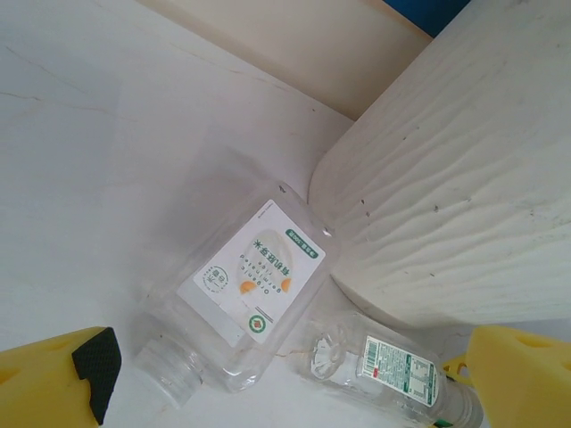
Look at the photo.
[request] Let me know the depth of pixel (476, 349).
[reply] It's about 0.089 m away.
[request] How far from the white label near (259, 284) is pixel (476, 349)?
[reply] I get 0.157 m.
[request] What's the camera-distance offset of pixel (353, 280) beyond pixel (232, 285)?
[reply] Around 0.076 m deeper.
